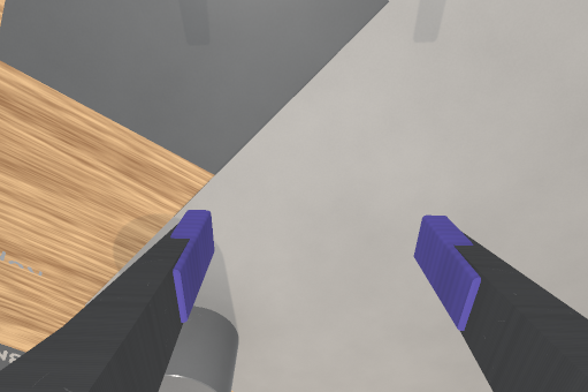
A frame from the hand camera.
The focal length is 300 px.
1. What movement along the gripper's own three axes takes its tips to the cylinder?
Left 5.5 cm, down 8.9 cm and forward 0.3 cm
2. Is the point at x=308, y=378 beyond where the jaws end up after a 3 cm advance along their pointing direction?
Yes
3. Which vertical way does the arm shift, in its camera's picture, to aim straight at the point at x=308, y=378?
Down
